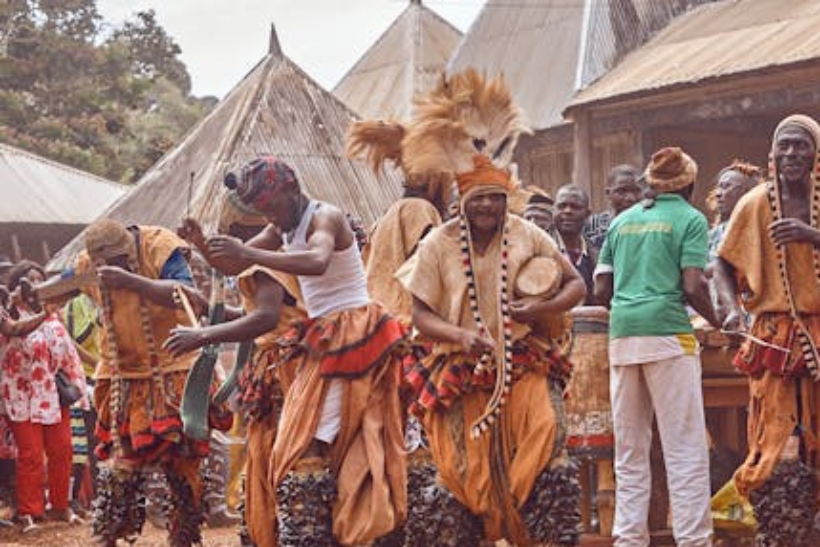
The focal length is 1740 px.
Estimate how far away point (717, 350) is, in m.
9.664
